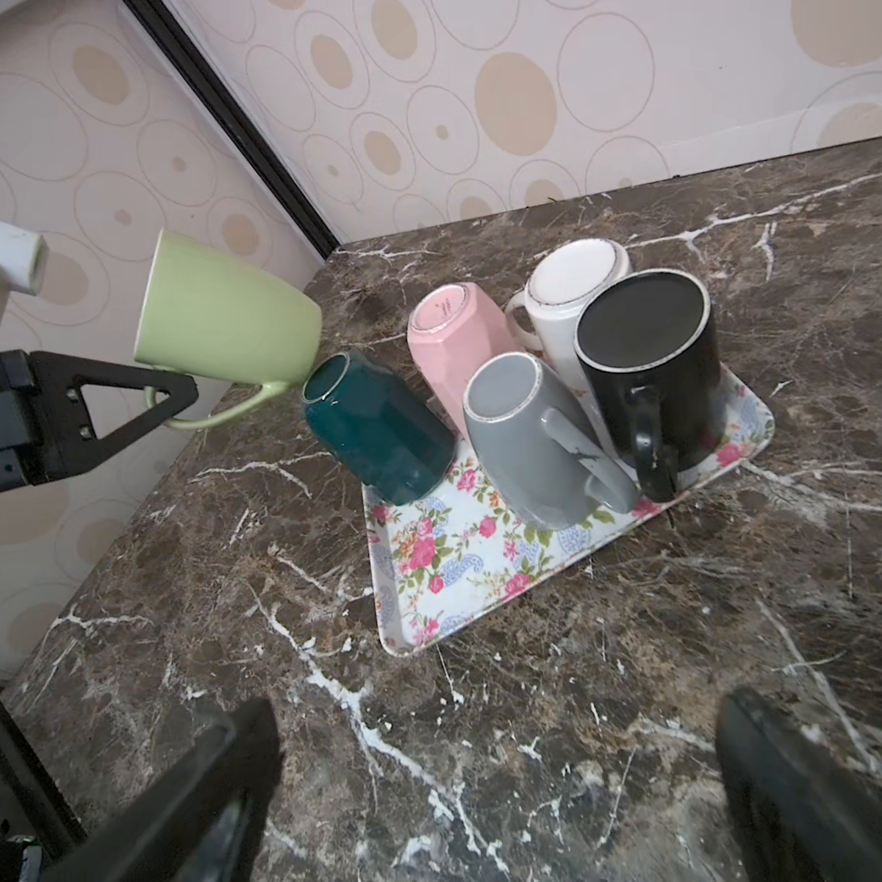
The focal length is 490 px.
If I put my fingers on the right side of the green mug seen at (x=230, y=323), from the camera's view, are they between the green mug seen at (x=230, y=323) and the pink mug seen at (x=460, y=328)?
yes

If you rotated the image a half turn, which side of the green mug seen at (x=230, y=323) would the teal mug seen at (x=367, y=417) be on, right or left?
left

